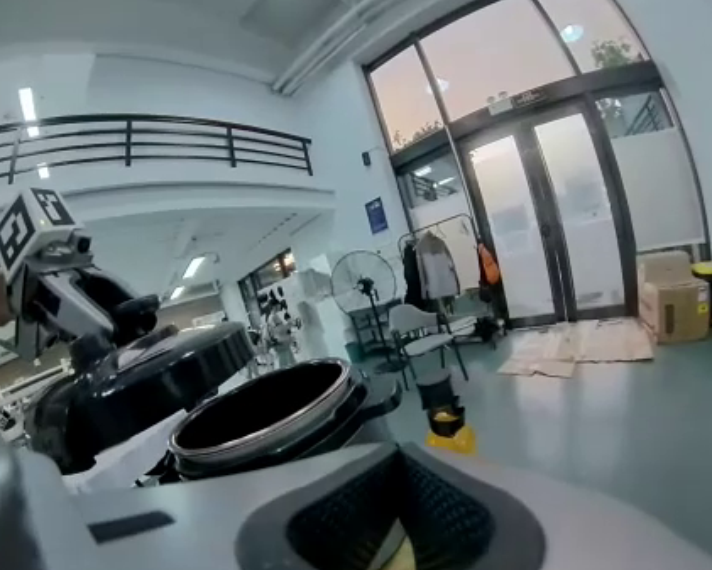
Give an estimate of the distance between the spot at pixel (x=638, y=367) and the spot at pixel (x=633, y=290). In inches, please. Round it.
~51 in
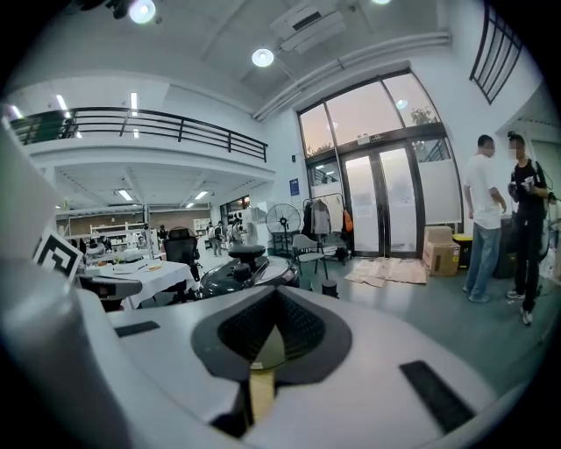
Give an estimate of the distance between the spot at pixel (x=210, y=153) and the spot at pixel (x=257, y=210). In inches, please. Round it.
~84 in
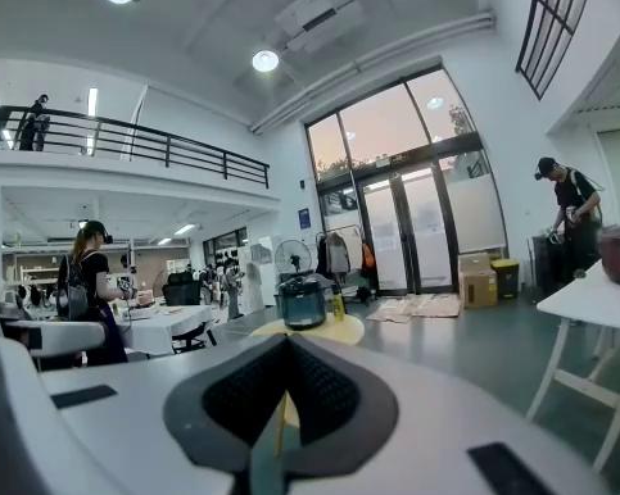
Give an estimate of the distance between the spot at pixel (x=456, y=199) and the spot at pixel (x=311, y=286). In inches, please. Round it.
~136 in
